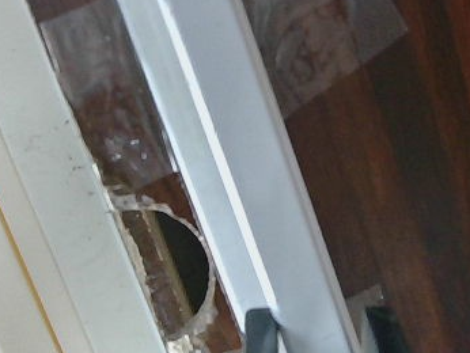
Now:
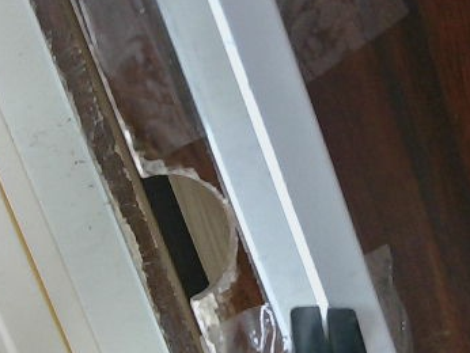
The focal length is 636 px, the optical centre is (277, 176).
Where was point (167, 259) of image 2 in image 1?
[173, 273]
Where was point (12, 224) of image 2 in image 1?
[6, 235]
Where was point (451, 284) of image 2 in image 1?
out of view
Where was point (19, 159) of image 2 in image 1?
[13, 164]
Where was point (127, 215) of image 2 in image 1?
[129, 225]
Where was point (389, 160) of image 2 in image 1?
[410, 167]
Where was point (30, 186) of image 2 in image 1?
[25, 194]
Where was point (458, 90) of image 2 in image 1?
out of view
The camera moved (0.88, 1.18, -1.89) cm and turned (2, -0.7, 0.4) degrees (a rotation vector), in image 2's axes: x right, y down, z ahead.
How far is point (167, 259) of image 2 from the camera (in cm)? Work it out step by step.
Match in image 1: (173, 273)
Lens distortion: small
With the camera's turn undone = (173, 273) rotated by (-2, 0.7, -0.4) degrees = (181, 296)
Parallax in y = 296 - 259 = 37 px
Pixels from centre = 296 - 176 = 120 px
Depth = (focal length * move down - pixels from centre * move ahead) / parallax = (636 * 1.18 - 120 * (-1.89)) / 37 = (750.48 - (-226.8)) / 37 = 977.28 / 37 = 26.4 cm
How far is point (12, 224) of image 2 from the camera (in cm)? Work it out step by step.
Match in image 1: (6, 235)
Lens distortion: small
With the camera's turn undone = (6, 235) rotated by (-2, 0.7, -0.4) degrees = (15, 259)
Parallax in y = 259 - 224 = 35 px
Pixels from centre = 259 - 176 = 83 px
Depth = (focal length * move down - pixels from centre * move ahead) / parallax = (636 * 1.18 - 83 * (-1.89)) / 35 = (750.48 - (-156.87)) / 35 = 907.35 / 35 = 25.9 cm
